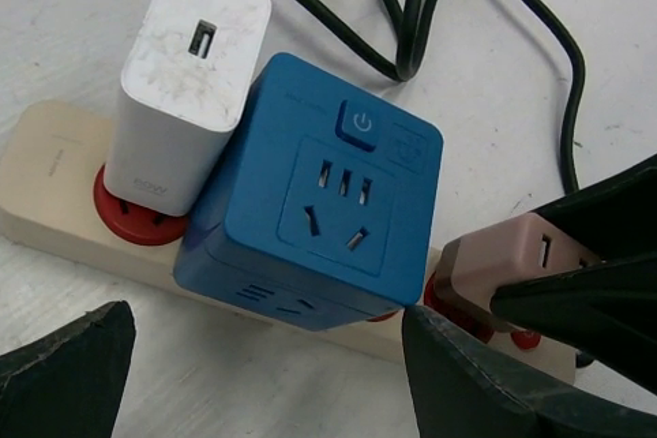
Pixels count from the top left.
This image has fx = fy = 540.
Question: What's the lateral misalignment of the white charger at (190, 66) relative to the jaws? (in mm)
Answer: 19 mm left

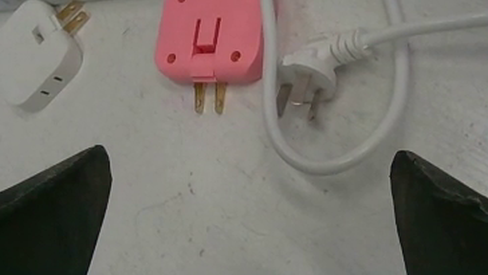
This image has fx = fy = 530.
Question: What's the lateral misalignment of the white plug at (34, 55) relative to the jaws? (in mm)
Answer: 147 mm left

